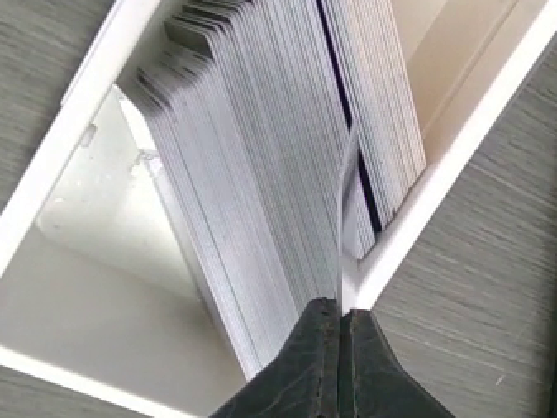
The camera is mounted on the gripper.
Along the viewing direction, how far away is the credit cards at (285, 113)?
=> Around 18.4 centimetres
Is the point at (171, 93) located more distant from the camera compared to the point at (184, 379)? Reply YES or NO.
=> NO
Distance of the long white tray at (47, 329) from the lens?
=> Around 20.3 centimetres
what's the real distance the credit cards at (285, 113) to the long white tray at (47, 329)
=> Around 8.9 centimetres
